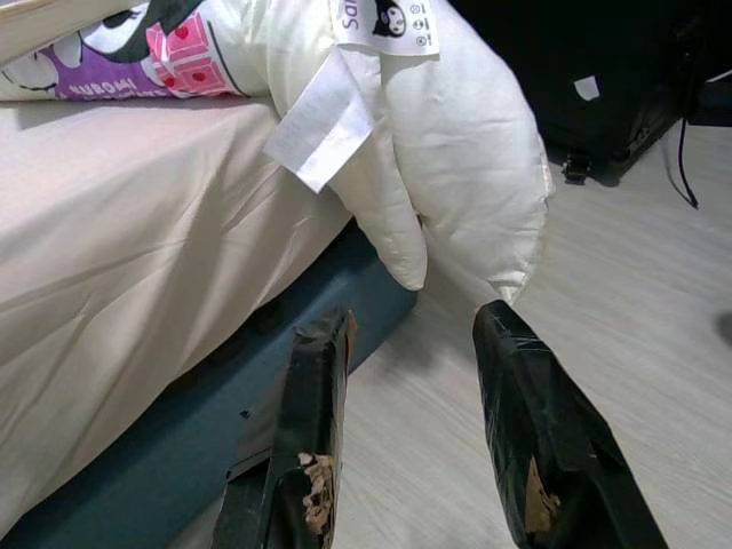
### For my depth test, please say which of the surface at (394, 90) and the surface at (583, 248) is the farther object. Answer in JSON.
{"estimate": "surface at (583, 248)"}

### nearer the camera? the surface at (639, 224) or the surface at (122, 394)
Answer in JSON.
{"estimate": "surface at (122, 394)"}

### the depth at the surface at (220, 181) in centimeters? Answer in JSON.
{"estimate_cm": 33.4}

### camera to the surface at (44, 405) distance pls
Measure in centimeters. Answer in JSON.
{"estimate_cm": 30.0}

### If you stretched a string from the surface at (639, 224) straight to the surface at (44, 405), how long would it be in centimeters? Answer in JSON.
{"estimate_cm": 89.1}

### Checking: how far is the surface at (44, 245) from my camera right now in centimeters? Answer in JSON.
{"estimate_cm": 27.4}

### The surface at (220, 181) to the surface at (394, 90), how far in centimeters? Answer in JSON.
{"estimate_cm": 14.0}

### how far between the surface at (122, 394) and the surface at (583, 248)
Measure in centimeters. Answer in JSON.
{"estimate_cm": 73.9}

